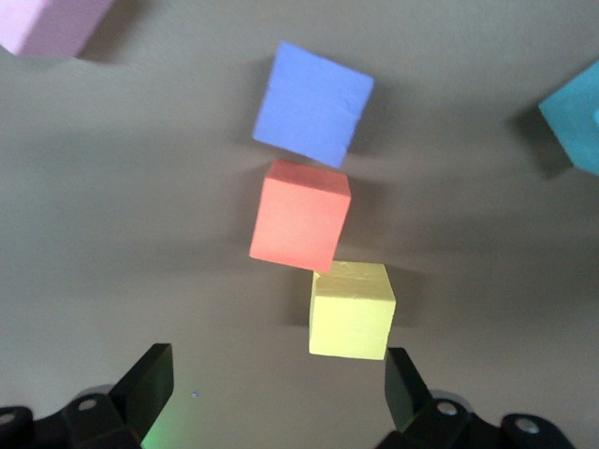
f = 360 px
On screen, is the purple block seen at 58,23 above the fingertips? yes
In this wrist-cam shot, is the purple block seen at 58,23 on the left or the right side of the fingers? left
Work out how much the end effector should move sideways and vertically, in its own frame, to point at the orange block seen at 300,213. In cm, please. 0.9cm right, 6.5cm up
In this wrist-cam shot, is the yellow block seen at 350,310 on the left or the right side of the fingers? right
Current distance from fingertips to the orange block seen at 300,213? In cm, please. approximately 11.1cm
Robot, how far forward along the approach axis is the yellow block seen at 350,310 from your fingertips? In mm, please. approximately 112mm
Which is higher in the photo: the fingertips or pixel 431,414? the fingertips
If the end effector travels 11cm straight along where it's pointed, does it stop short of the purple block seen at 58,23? no
